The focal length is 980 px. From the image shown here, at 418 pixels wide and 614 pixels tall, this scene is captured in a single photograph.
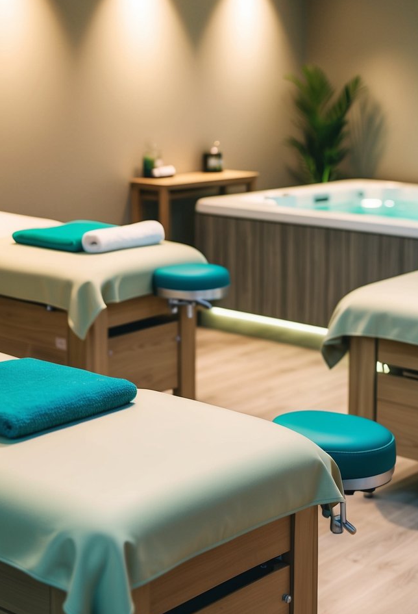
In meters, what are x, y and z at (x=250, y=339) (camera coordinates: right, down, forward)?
(0.20, 0.16, 4.76)

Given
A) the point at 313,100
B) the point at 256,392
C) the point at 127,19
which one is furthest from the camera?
the point at 313,100

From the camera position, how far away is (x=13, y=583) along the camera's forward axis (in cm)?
159

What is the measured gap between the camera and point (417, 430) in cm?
291

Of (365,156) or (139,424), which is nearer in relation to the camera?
(139,424)

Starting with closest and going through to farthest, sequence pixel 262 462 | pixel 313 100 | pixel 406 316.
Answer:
pixel 262 462 < pixel 406 316 < pixel 313 100

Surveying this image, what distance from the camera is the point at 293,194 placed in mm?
5110

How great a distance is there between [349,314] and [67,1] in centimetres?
236

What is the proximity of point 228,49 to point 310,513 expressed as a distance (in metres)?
3.96

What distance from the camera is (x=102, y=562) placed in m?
1.43

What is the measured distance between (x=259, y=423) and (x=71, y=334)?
4.68ft

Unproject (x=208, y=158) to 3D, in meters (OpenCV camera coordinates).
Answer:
(-0.01, -0.79, 5.21)

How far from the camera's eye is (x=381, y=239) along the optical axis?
13.9 ft

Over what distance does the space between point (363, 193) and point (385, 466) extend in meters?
3.48

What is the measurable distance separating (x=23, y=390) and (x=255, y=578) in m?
0.55

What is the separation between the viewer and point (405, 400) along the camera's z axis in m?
2.92

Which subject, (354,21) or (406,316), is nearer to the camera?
(406,316)

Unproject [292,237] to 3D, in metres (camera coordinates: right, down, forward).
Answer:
(0.39, -0.32, 4.51)

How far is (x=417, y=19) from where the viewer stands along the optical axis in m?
5.44

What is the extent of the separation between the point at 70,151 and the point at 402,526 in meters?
2.59

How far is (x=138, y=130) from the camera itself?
4.92 meters

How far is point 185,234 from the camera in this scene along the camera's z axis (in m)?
5.28

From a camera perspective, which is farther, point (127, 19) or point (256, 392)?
point (127, 19)
